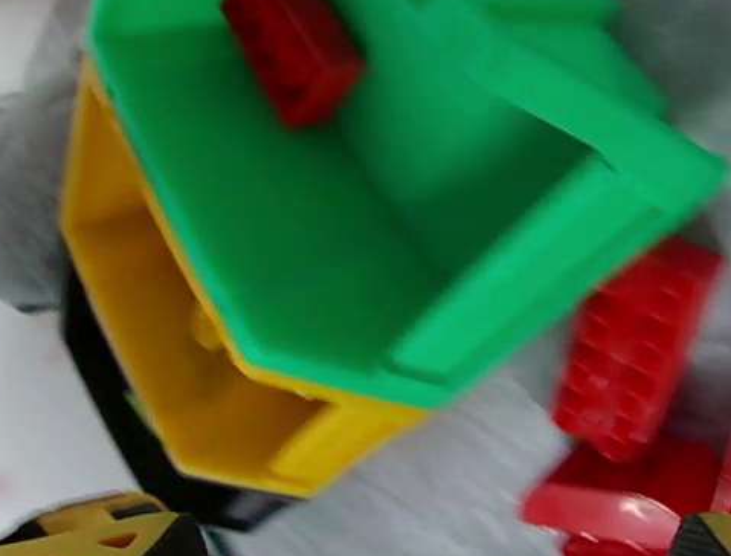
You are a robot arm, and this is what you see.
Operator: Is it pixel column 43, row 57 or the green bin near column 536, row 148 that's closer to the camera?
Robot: Should be the green bin near column 536, row 148.
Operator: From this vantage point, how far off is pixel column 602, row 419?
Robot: 6.7 inches, roughly.
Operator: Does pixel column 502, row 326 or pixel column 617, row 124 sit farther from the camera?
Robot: Pixel column 502, row 326 is deeper.
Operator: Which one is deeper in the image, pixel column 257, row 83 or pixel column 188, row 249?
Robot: It's pixel column 257, row 83.
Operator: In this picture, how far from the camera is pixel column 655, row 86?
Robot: Its depth is about 5.9 inches.
